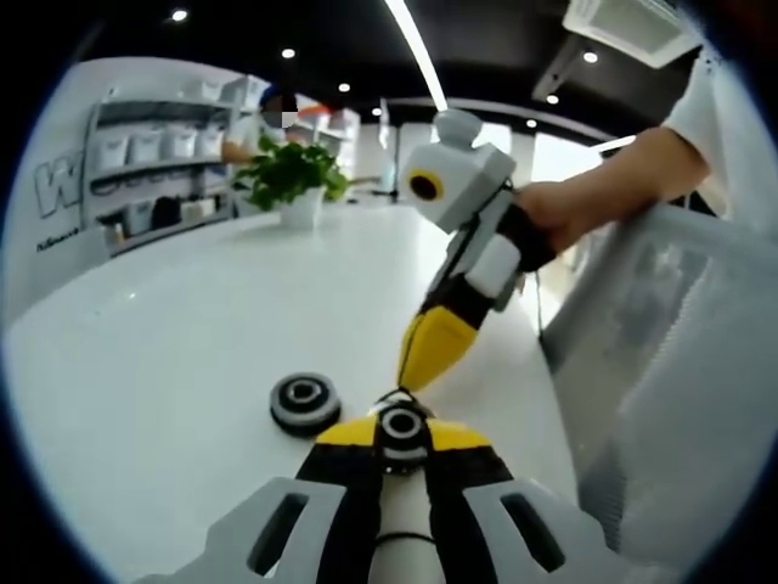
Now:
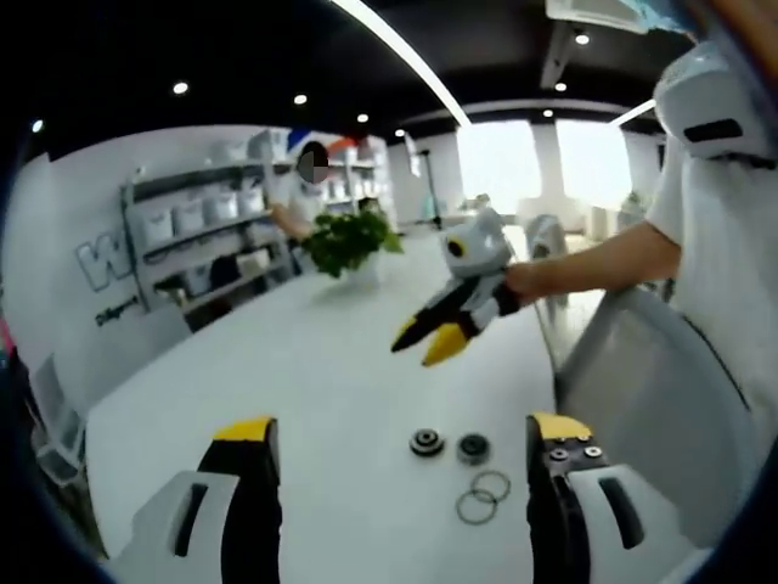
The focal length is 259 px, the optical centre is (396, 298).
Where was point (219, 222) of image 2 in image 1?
[173, 158]
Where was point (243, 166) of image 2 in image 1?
[213, 106]
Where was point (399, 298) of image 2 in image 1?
[330, 238]
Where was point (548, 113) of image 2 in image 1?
[532, 124]
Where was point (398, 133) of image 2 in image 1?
[375, 111]
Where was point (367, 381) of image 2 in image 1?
[252, 305]
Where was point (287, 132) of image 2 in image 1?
[265, 85]
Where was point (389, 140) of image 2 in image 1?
[364, 118]
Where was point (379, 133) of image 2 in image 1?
[356, 108]
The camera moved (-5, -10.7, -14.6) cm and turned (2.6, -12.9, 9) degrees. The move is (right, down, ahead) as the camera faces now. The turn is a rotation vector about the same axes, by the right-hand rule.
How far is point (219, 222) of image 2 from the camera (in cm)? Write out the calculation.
Match in image 1: (173, 158)
Lens distortion: too large to triangulate
Depth ≈ 172.2 cm
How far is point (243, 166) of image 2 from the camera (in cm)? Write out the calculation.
Match in image 1: (213, 106)
Lens distortion: too large to triangulate
Depth ≈ 188.9 cm
